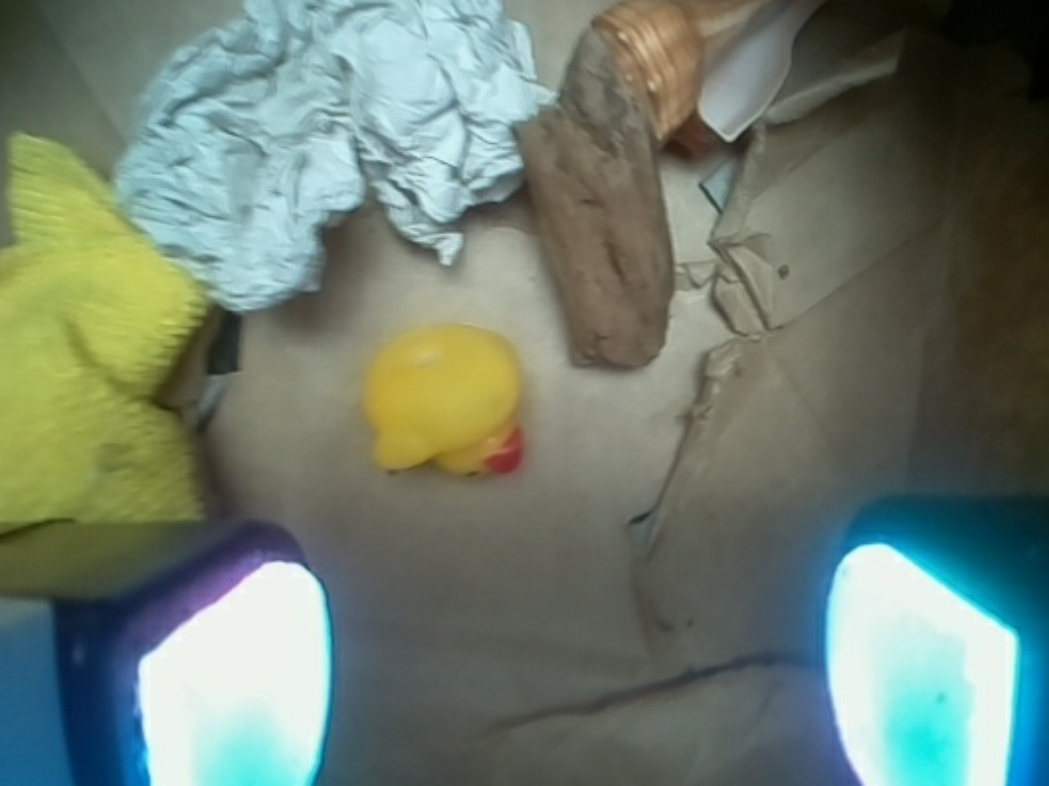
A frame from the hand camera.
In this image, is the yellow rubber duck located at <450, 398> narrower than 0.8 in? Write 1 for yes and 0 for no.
0
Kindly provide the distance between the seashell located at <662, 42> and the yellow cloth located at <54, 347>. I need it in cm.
It's about 11 cm.
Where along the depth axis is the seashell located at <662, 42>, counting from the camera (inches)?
It's roughly 4 in from the lens.
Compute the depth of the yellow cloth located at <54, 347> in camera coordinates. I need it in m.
0.10 m from the camera.
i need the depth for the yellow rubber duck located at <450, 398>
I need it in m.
The yellow rubber duck located at <450, 398> sits about 0.12 m away.
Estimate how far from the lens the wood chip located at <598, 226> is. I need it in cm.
The depth is 11 cm.
